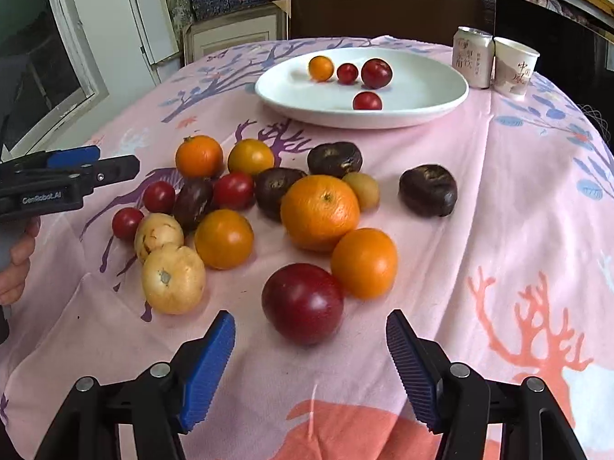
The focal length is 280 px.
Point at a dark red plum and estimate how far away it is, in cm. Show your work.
Location: (302, 303)
Opposite edges: (269, 278), (338, 327)
Span in the image = sqrt((338 - 269)**2 + (327 - 278)**2) = 85 px
Actual span ~ 4.1 cm
Distance = focal length * actual span / span in the image = 280 * 4.1 / 85 = 13.5 cm
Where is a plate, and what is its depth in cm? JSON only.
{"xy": [437, 108], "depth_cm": 21.1}
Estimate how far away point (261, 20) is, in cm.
95.8
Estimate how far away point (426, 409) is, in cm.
6.7
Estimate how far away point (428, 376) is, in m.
0.072
